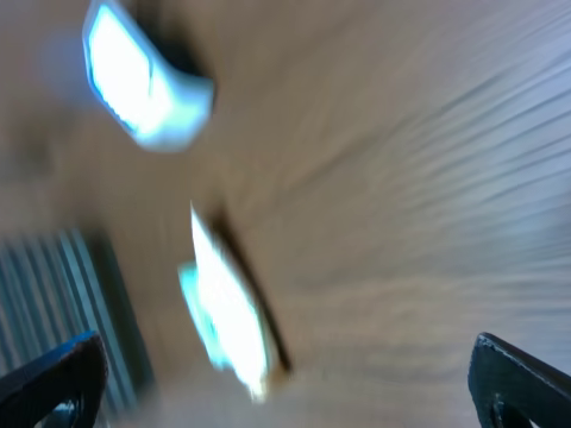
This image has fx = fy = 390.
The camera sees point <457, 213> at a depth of 27.0 centimeters.
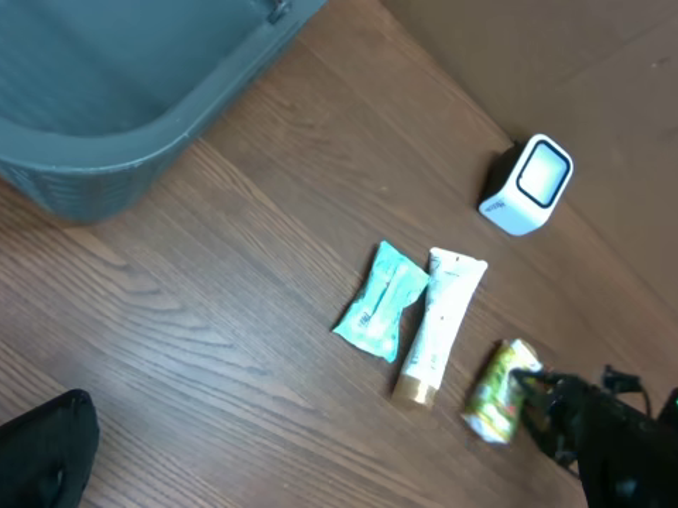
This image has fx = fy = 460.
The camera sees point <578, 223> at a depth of 78.7 centimeters.
